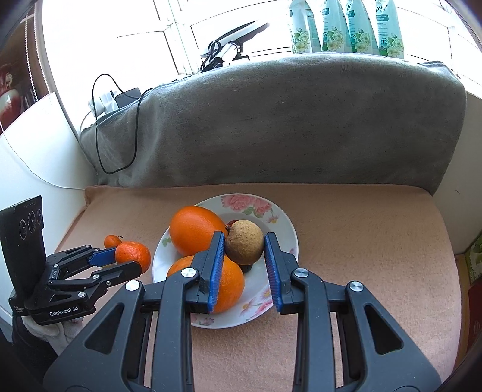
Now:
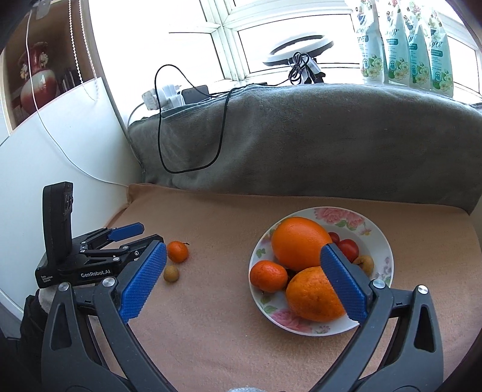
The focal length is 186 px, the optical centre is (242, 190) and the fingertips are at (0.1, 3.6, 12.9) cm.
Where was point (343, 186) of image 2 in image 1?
[255, 171]
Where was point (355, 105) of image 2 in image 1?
[242, 83]
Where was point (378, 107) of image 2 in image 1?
[270, 79]
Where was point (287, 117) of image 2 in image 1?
[179, 110]
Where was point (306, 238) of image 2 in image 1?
[189, 227]
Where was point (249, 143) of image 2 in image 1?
[156, 139]
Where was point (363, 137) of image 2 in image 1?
[260, 115]
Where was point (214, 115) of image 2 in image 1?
[131, 117]
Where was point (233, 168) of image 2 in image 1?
[150, 164]
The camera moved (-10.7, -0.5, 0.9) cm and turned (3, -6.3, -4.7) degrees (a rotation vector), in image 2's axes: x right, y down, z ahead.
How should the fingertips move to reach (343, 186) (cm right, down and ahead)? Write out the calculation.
Match in image 1: (255, 171)
Lens distortion: too large to triangulate
Estimated depth ≈ 26.0 cm
Right of the camera ≈ 15.8 cm
Down from the camera ≈ -0.6 cm
Offset = (right, down, depth) - fingertips = (15.8, -0.6, 26.0) - (0.1, 3.6, 12.9) = (15.7, -4.2, 13.1) cm
Between the fingers? no
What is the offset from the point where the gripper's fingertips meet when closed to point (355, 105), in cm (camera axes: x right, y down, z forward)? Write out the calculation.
Match in image 1: (242, 83)
Lens distortion: too large to triangulate
Estimated depth ≈ 17.7 cm
Right of the camera ≈ 13.8 cm
Down from the camera ≈ -10.3 cm
Offset = (right, down, depth) - fingertips = (13.8, -10.3, 17.7) - (0.1, 3.6, 12.9) = (13.7, -13.9, 4.8) cm
Between the fingers? no
